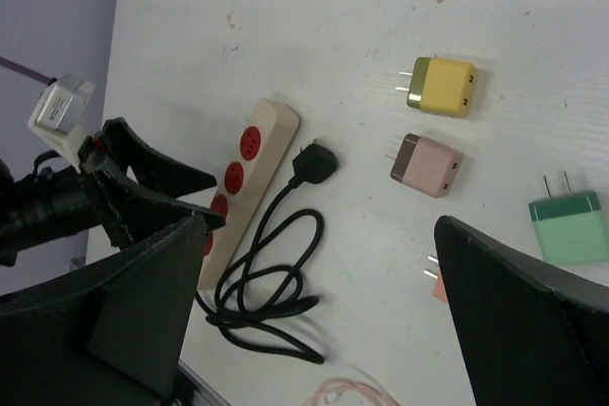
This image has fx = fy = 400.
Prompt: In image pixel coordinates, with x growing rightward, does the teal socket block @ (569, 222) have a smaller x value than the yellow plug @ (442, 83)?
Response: no

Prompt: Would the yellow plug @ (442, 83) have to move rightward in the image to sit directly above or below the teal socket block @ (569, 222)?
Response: yes

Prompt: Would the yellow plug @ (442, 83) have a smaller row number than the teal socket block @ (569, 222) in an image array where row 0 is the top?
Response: yes

